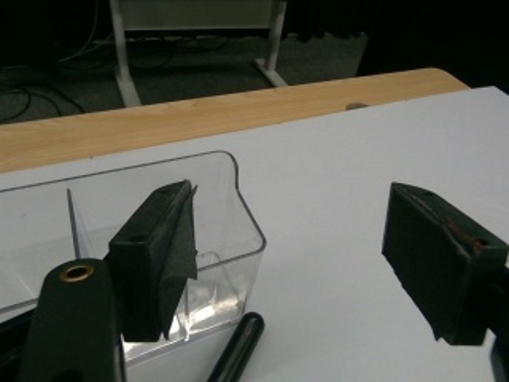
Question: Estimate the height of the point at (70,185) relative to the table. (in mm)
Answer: Its height is 97 millimeters.

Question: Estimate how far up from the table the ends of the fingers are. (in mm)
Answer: I'd estimate 143 millimeters.

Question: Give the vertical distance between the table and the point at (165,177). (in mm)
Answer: It's 90 millimeters up.

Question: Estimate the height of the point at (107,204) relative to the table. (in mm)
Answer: It's 80 millimeters up.

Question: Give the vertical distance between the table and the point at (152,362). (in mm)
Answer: It's 0 millimeters up.

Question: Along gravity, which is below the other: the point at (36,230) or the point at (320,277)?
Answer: It's the point at (320,277).

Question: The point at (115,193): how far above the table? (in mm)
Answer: It's 86 millimeters up.

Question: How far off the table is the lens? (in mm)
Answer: It's 228 millimeters up.

